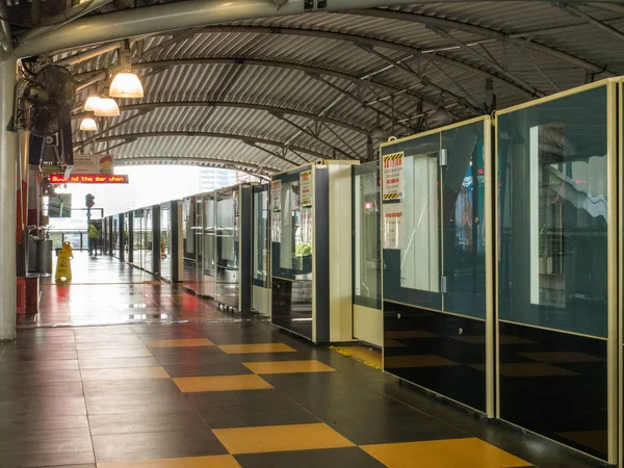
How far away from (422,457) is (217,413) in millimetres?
1997

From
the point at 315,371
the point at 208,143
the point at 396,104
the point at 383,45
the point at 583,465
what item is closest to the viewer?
the point at 583,465

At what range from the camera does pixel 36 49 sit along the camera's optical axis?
1158 cm

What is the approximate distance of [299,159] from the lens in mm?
48625

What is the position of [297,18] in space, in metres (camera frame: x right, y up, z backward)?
(-0.38, 5.86, -23.23)

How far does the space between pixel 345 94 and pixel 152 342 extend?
21.4 meters

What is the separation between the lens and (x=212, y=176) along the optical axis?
6700 cm

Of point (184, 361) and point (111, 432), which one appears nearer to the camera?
point (111, 432)

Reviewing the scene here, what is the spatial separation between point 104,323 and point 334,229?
4356mm

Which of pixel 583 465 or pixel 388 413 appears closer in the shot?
pixel 583 465

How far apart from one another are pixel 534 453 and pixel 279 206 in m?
7.59

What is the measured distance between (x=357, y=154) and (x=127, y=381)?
35869mm

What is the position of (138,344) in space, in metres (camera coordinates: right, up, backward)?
(-2.25, -1.44, -11.09)

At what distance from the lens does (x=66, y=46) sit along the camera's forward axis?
11547 millimetres

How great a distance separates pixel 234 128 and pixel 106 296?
23.4 m

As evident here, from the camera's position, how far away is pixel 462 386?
7078mm

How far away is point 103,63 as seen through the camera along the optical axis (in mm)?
25906

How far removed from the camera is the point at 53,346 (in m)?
10.8

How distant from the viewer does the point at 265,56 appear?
2820cm

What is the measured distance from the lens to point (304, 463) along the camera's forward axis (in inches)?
223

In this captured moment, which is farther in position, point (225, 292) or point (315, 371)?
point (225, 292)

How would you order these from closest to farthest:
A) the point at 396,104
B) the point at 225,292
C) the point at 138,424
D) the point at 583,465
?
the point at 583,465
the point at 138,424
the point at 225,292
the point at 396,104

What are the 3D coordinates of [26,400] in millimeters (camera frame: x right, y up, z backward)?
(-2516, -1471, -7535)
